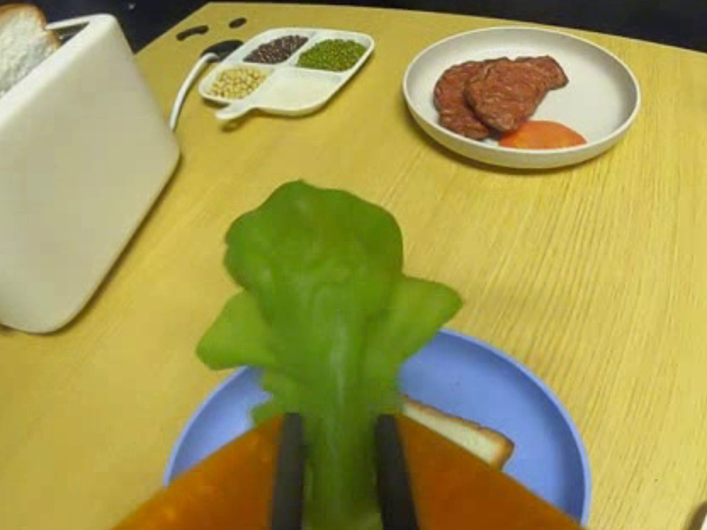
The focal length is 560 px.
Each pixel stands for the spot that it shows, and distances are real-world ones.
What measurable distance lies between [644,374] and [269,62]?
1.576ft

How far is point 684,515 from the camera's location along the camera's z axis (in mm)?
219

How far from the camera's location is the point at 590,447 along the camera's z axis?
258mm

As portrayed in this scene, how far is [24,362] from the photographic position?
0.345 m

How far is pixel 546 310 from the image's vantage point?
1.059 ft

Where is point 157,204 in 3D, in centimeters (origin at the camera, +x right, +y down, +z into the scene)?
(-16.2, -5.5, 43.9)

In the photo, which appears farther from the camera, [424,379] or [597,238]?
[597,238]

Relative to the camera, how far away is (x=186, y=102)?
53.9 centimetres

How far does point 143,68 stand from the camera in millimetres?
617

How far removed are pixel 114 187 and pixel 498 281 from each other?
0.910ft

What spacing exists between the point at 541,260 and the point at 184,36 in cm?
58.4

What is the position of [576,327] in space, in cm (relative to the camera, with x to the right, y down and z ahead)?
(13.2, 4.4, 31.1)

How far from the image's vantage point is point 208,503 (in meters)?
0.102

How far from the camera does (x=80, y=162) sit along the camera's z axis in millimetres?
337

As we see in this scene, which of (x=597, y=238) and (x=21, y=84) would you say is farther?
(x=597, y=238)

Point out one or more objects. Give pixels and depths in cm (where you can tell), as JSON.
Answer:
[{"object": "blue plate", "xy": [541, 425], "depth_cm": 25.3}, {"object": "white plate", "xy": [526, 95], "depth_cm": 43.3}, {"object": "white toaster", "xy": [29, 179], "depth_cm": 29.8}, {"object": "leafy greens", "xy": [327, 289]}]

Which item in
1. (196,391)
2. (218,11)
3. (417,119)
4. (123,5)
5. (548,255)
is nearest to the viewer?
(196,391)

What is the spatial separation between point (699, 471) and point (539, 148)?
0.291 meters
